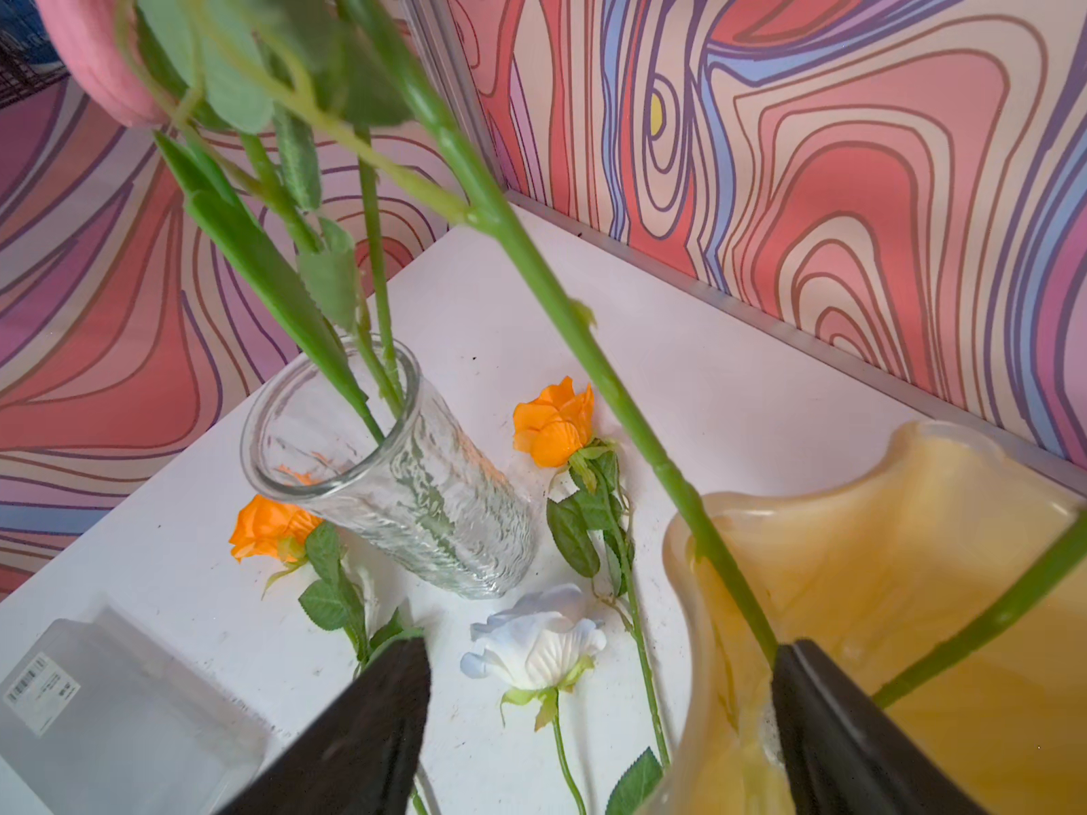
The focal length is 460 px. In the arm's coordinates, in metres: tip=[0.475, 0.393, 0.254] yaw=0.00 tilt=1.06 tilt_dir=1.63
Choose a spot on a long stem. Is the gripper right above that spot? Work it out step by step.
Long stem: at (552, 691)
Where the gripper would land: (649, 716)
Gap right in the picture ≈ -0.060 m
Gap up in the picture ≈ 0.011 m
Picture right, in the arm's axes = (cos(yaw), sin(yaw)) = (cos(0.00), sin(0.00)) = (1.000, 0.000)
Picture up, in the arm's axes = (-sin(yaw), cos(yaw)) = (0.000, 1.000)
Move = gap right * picture right + gap up * picture up = -0.060 * (1.000, 0.000) + 0.011 * (0.000, 1.000) = (-0.060, 0.011) m
Goal = tip + move = (0.475, 0.393) + (-0.060, 0.011) = (0.415, 0.404) m
Distance to move = sqrt((-0.060)^2 + 0.011^2) = 0.061 m
Lined up (within 0.02 m)? 0.061 >= 0.02, so no
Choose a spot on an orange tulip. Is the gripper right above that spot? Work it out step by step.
Orange tulip: at (552, 420)
Where the gripper would land: (649, 716)
Gap right in the picture ≈ -0.066 m
Gap up in the picture ≈ 0.179 m
Picture right, in the arm's axes = (cos(yaw), sin(yaw)) = (cos(0.00), sin(0.00)) = (1.000, 0.000)
Picture up, in the arm's axes = (-sin(yaw), cos(yaw)) = (0.000, 1.000)
Move = gap right * picture right + gap up * picture up = -0.066 * (1.000, 0.000) + 0.179 * (0.000, 1.000) = (-0.066, 0.179) m
Goal = tip + move = (0.475, 0.393) + (-0.066, 0.179) = (0.409, 0.572) m
Distance to move = sqrt((-0.066)^2 + 0.179^2) = 0.191 m
Lined up (within 0.02 m)? 0.191 >= 0.02, so no
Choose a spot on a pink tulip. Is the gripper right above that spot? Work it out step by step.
Pink tulip: at (122, 94)
Where the gripper would land: (649, 716)
Gap right in the picture ≈ -0.148 m
Gap up in the picture ≈ 0.141 m
Picture right, in the arm's axes = (cos(yaw), sin(yaw)) = (cos(0.00), sin(0.00)) = (1.000, 0.000)
Picture up, in the arm's axes = (-sin(yaw), cos(yaw)) = (0.000, 1.000)
Move = gap right * picture right + gap up * picture up = -0.148 * (1.000, 0.000) + 0.141 * (0.000, 1.000) = (-0.148, 0.141) m
Goal = tip + move = (0.475, 0.393) + (-0.148, 0.141) = (0.327, 0.534) m
Distance to move = sqrt((-0.148)^2 + 0.141^2) = 0.204 m
Lined up (within 0.02 m)? 0.204 >= 0.02, so no
